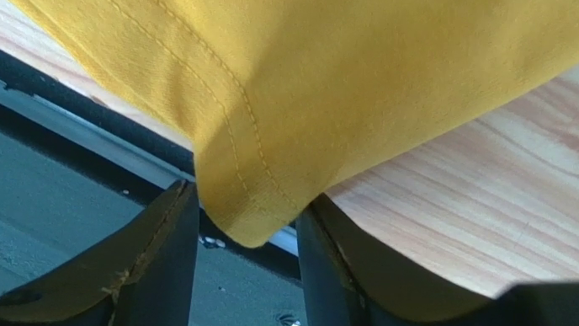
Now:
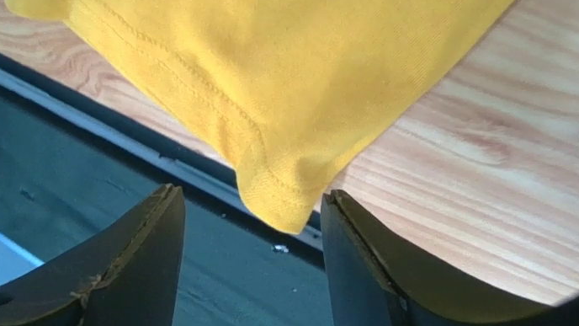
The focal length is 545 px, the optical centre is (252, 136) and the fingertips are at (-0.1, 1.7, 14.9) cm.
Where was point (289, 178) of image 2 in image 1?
[284, 166]
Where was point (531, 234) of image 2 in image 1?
out of view
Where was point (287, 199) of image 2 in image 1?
[271, 194]
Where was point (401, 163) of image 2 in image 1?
[447, 159]
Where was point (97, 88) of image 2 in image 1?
out of view
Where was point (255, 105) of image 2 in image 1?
[241, 48]
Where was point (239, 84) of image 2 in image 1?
[217, 10]
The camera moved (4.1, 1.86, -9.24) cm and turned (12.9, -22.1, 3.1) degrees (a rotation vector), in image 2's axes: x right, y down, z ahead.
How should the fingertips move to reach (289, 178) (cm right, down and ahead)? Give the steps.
Same point in image 1: (284, 166)
Lens distortion: small
Corrected for the turn = (284, 166) rotated by (-12.9, 22.1, -3.1) degrees = (524, 296)
Parallax in x = 524 - 289 = 235 px
Pixels from centre = 524 - 252 = 272 px
Depth = (focal length * move right - pixels from centre * move ahead) / parallax = (545 * 4.1 - 272 * (-9.24)) / 235 = (2234.5 - (-2513.28)) / 235 = 4747.78 / 235 = 20.2 cm
Right of the camera = (x - centre x) * depth / focal length = (289 - 252) * 20.2 / 545 = 1.4 cm
Down from the camera = (y - centre y) * depth / focal length = (178 - 136) * 20.2 / 545 = 1.6 cm
From the fingertips = (right, down, depth) - fingertips = (1.4, 1.6, 20.2) - (-0.1, 1.7, 14.9) = (1.5, -0.1, 5.3) cm
Between the fingers? no
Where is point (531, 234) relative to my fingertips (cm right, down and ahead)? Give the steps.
Same point in image 1: out of view, so can't triangulate
Depth ≈ 17.8 cm
Right of the camera = (x - centre x) * depth / focal length = (531 - 252) * 17.8 / 545 = 9.1 cm
Down from the camera = (y - centre y) * depth / focal length = (234 - 136) * 17.8 / 545 = 3.2 cm
From the fingertips = (right, down, depth) - fingertips = (9.1, 3.2, 17.8) - (-0.1, 1.7, 14.9) = (9.2, 1.5, 2.9) cm
Between the fingers? no
